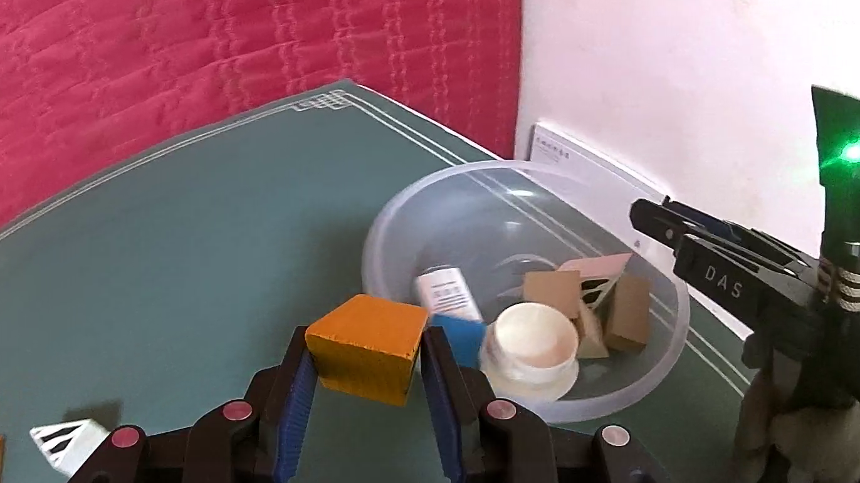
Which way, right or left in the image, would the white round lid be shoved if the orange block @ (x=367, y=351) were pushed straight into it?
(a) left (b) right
b
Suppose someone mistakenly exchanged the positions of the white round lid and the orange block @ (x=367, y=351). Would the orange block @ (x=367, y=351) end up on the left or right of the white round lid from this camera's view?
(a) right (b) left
a
